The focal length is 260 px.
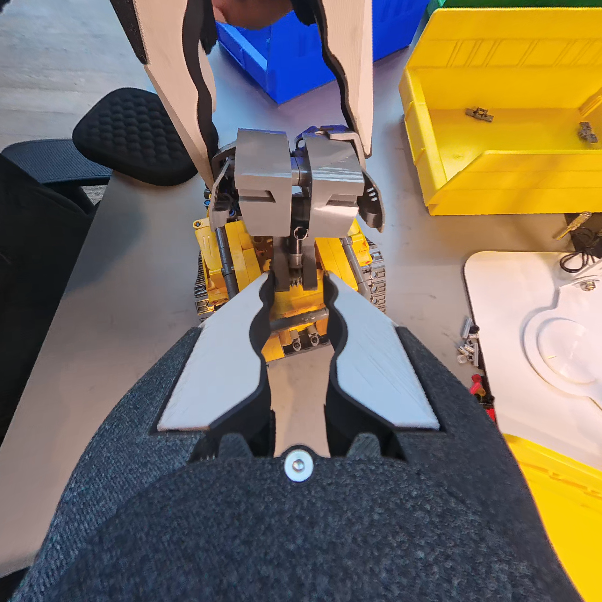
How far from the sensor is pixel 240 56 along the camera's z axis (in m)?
0.359

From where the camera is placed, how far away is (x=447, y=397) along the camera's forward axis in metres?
0.069

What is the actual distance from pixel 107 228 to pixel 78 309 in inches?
3.95

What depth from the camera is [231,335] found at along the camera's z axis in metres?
0.090

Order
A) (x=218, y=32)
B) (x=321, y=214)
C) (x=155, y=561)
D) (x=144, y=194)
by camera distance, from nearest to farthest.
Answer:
(x=155, y=561)
(x=321, y=214)
(x=144, y=194)
(x=218, y=32)

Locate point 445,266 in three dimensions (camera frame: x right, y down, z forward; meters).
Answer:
(0.167, -0.040, 0.294)

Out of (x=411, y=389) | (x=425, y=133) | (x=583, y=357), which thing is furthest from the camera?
(x=425, y=133)

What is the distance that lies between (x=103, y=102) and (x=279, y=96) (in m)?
0.242

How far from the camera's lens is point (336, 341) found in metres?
0.107

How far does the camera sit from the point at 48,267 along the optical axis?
0.281m

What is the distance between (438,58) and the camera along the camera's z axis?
32.0 centimetres

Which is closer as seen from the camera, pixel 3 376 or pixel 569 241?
pixel 3 376

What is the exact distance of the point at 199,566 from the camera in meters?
0.040

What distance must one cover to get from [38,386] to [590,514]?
506 mm

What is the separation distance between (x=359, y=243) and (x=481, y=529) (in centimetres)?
15.7

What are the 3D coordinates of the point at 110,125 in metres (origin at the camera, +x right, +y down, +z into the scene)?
(-0.249, -0.230, 0.336)

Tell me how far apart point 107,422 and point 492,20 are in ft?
1.623

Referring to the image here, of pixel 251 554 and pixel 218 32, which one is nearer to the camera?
pixel 251 554

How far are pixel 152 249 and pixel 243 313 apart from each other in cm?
25.7

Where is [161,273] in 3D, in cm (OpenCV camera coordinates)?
(-15.6, -3.1, 28.9)

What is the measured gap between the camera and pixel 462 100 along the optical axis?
36.3 cm

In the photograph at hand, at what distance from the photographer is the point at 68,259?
299 millimetres

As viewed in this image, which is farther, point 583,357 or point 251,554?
point 583,357
